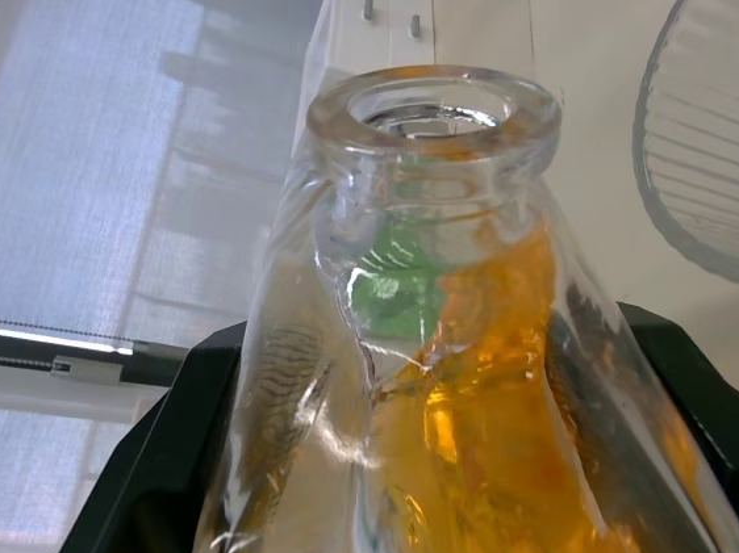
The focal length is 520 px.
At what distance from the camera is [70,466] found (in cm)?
58.5

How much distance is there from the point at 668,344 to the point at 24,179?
0.740m

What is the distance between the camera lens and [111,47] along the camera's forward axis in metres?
0.714

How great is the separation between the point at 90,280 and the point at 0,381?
15.0 cm

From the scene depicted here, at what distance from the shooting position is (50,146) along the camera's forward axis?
656mm

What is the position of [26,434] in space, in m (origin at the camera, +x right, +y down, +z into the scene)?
(-0.380, 0.175, 0.582)

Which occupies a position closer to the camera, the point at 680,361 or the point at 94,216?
the point at 680,361

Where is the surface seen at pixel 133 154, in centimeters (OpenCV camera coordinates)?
(-32.3, -16.7, 71.8)

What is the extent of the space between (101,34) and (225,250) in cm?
33.6

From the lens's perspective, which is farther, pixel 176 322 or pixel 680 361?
pixel 176 322

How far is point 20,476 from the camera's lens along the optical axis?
0.569 m

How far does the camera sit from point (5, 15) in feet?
2.170

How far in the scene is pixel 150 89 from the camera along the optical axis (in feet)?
2.426

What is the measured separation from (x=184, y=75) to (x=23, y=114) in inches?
8.63

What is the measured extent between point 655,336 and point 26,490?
0.679m

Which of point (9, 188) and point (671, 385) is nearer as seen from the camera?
point (671, 385)

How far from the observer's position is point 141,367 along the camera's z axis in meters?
0.633

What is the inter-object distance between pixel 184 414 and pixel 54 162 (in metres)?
0.716

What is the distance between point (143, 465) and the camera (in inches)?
2.44

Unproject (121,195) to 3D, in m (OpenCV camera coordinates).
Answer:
(-0.333, -0.109, 0.706)

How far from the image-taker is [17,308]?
608 millimetres
